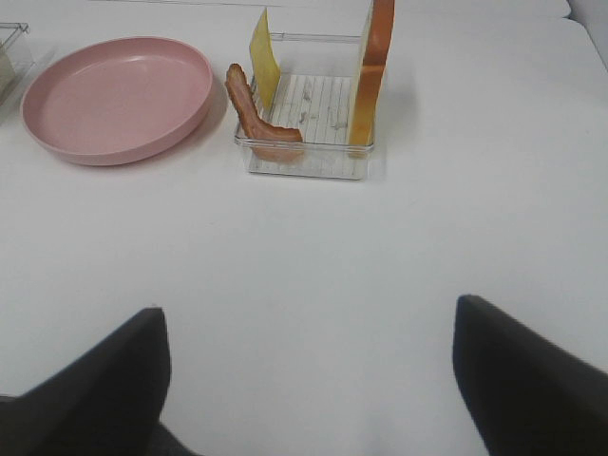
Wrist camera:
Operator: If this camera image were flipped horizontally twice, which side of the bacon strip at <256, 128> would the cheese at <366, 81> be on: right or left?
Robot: Right
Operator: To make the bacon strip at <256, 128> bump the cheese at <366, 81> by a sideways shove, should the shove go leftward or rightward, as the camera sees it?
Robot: Rightward
